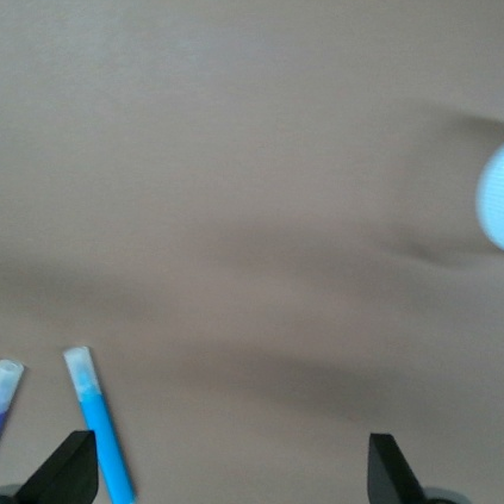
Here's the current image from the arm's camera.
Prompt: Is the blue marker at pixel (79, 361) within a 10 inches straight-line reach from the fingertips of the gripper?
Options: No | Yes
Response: Yes

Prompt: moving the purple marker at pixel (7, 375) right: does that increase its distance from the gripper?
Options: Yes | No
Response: No

